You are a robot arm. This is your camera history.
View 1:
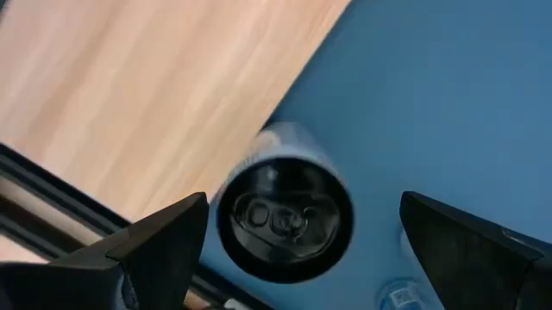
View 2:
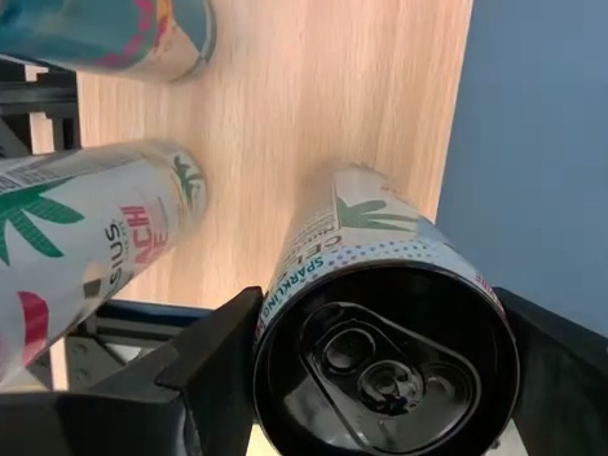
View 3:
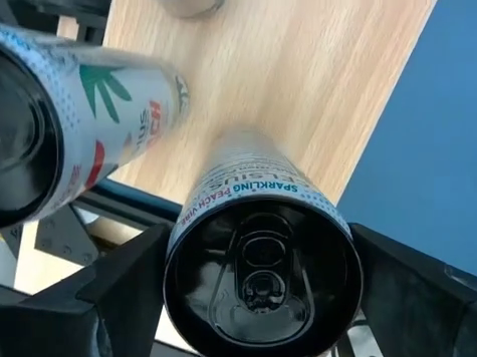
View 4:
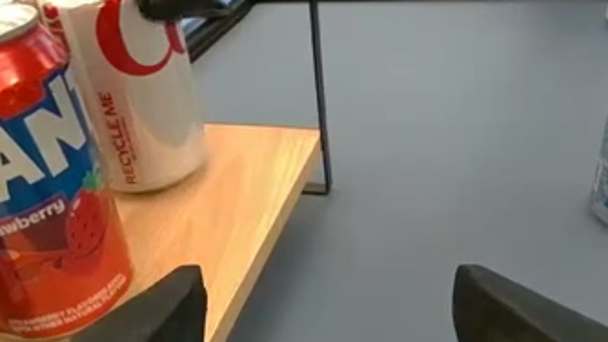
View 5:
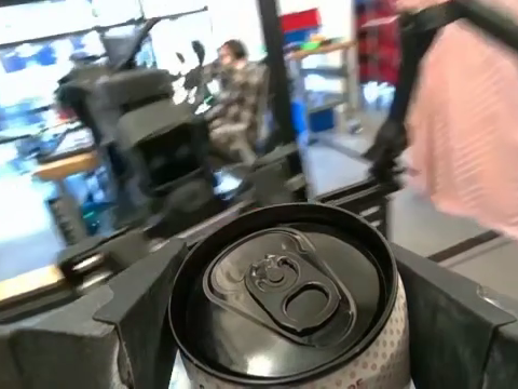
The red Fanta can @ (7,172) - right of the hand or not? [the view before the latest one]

Nope

